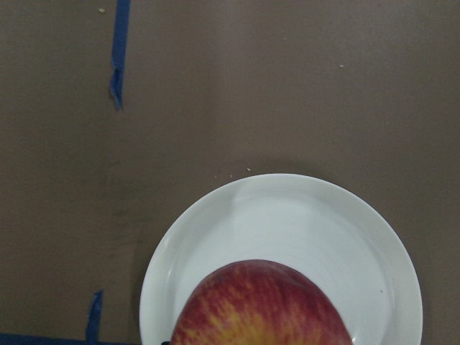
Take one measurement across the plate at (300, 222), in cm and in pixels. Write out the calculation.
Real size ≈ 16.9 cm
Edge pixels: (152, 259), (410, 259)
Apparent size = 410 − 152 = 258 px
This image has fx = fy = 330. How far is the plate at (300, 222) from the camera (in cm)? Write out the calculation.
Distance = focal length × real size / apparent size = 330 × 16.9 / 258 = 21.6 cm
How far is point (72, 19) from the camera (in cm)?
24.2
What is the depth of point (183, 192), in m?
0.238
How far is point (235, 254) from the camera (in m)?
0.230
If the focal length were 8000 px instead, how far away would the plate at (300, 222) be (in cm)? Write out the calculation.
Distance = focal length × real size / apparent size = 8000 × 16.9 / 258 = 524.0 cm
